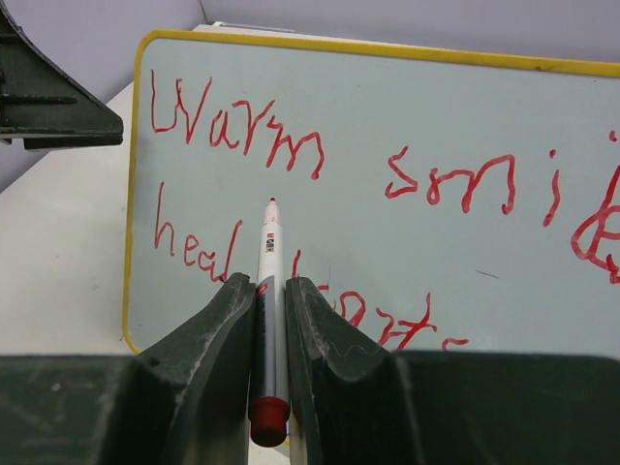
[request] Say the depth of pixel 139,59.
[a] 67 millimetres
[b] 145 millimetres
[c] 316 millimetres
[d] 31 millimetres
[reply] c
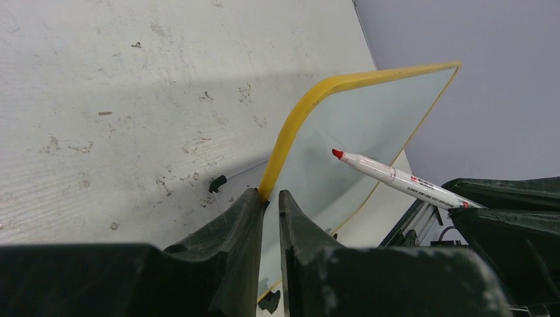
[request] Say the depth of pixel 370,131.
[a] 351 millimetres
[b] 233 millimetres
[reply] b
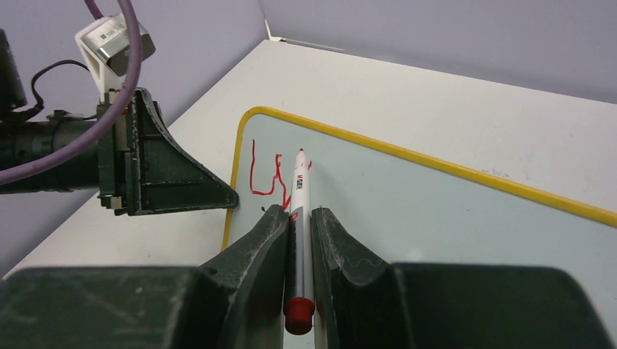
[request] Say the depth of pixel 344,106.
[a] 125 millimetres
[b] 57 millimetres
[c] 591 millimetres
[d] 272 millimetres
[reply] c
